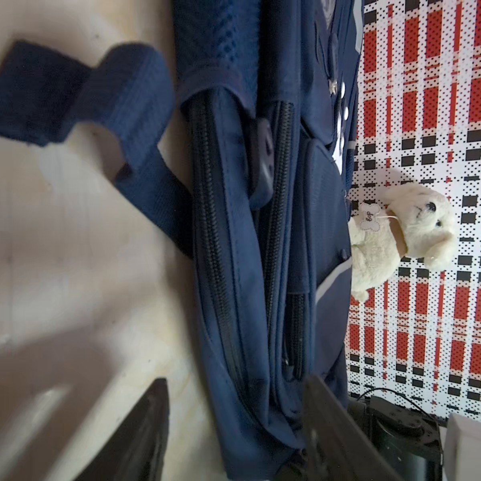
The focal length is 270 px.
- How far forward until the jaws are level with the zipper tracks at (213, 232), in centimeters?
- Only counting the approach direction, the zipper tracks at (213, 232) is forward of the fingertip plane by 4.0 cm.
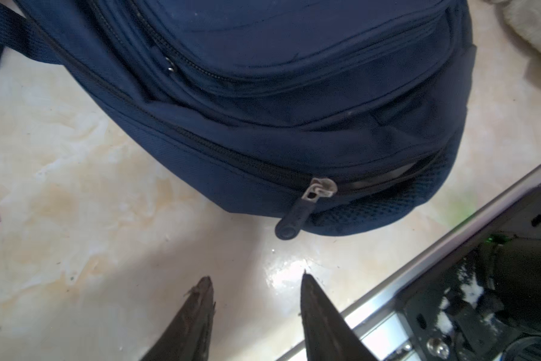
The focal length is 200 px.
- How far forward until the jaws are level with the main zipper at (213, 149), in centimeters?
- Only counting the approach direction, the main zipper at (213, 149) is forward of the fingertip plane by 4.7 cm.
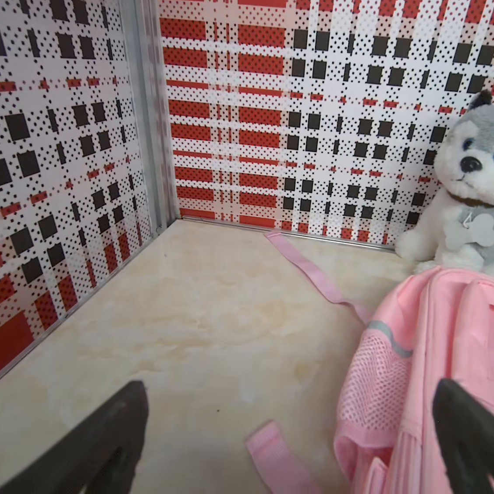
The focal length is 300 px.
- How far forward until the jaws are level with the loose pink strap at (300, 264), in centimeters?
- Only counting the approach direction, the loose pink strap at (300, 264) is forward of the fingertip plane by 30.1 cm.
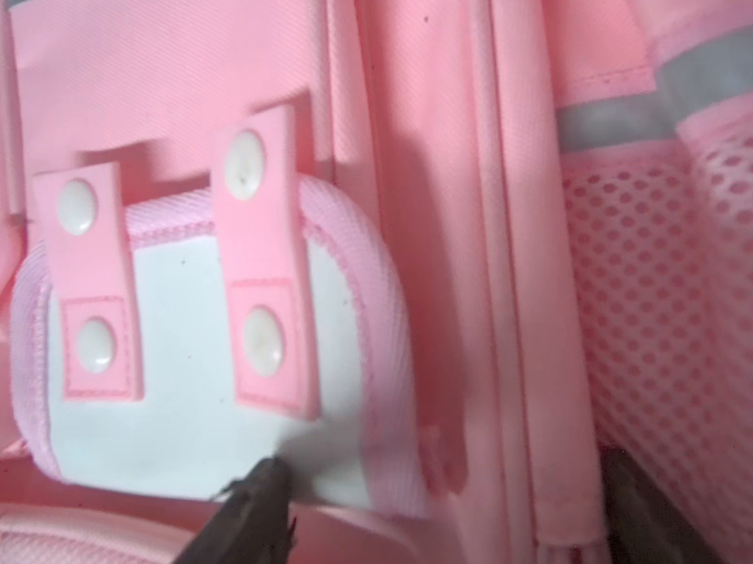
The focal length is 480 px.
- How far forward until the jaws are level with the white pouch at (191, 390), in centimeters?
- Only counting the approach direction, the white pouch at (191, 390) is forward of the fingertip plane by 1.7 cm.
